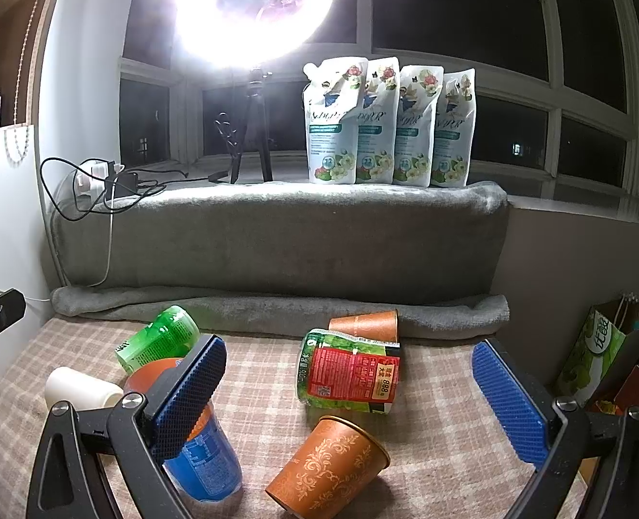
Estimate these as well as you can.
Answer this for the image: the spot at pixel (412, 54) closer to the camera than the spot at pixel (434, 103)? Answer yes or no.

No.

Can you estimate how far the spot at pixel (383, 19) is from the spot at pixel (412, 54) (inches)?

7.6 inches.

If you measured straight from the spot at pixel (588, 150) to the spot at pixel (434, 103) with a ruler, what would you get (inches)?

50.0 inches.

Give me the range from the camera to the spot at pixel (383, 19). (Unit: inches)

34.0 inches.

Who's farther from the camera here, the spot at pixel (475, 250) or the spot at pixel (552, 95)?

The spot at pixel (552, 95).

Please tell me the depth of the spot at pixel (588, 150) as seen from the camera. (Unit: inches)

36.8 inches.

